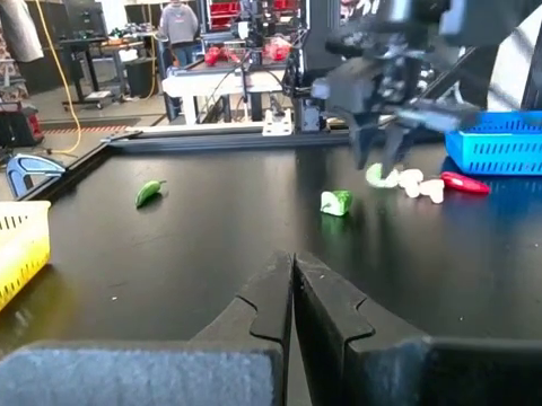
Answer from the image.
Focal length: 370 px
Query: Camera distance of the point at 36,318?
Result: Around 0.268 meters.
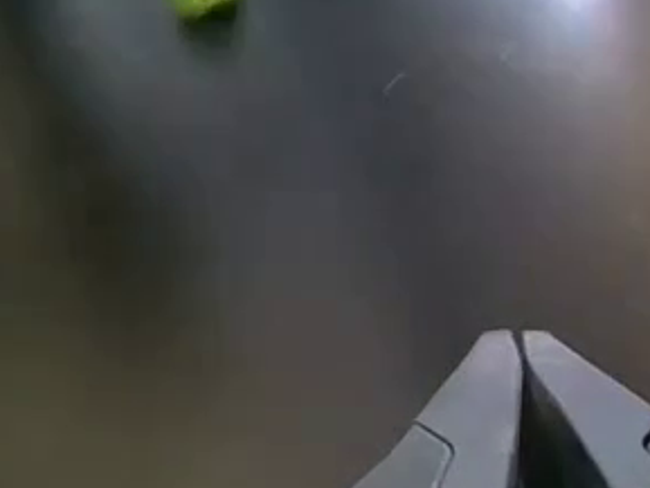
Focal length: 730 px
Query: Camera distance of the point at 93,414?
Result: Around 0.202 meters.
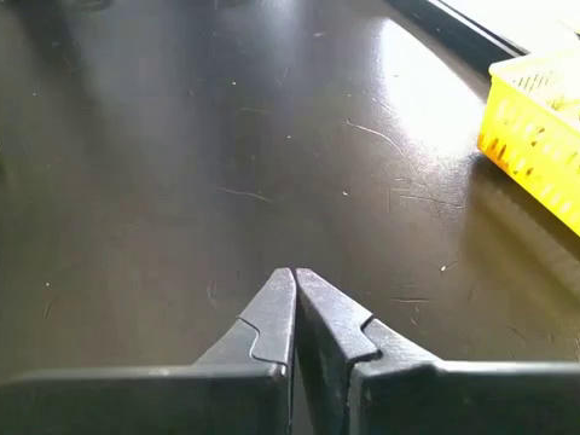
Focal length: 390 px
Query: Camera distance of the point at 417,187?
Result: Around 0.260 meters.
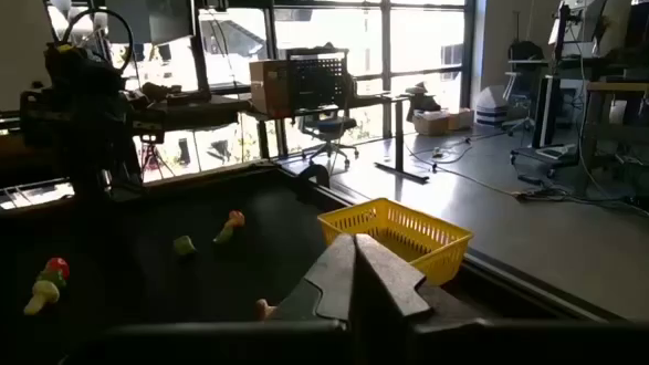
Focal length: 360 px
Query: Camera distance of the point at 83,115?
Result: Around 0.497 meters.
